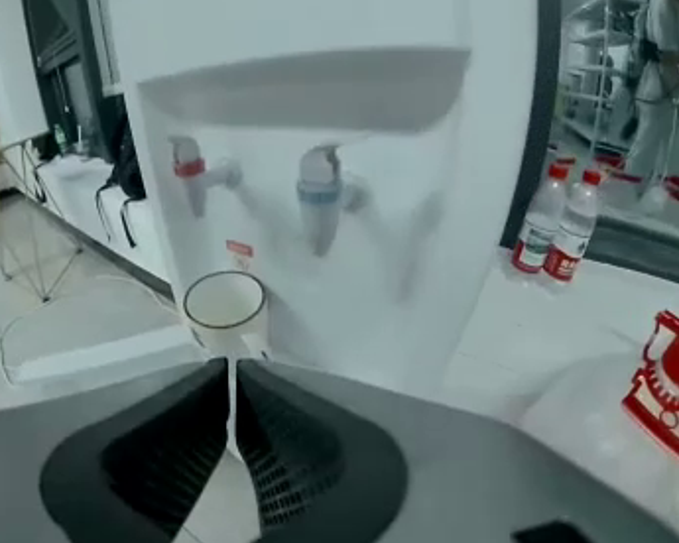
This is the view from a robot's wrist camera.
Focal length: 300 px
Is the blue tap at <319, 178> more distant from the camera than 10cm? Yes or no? Yes
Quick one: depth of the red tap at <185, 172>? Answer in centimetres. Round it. 20cm
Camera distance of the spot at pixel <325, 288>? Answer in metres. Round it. 0.27m
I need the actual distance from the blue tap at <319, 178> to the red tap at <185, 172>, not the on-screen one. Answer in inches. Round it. 5in
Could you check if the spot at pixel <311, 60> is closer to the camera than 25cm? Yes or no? Yes
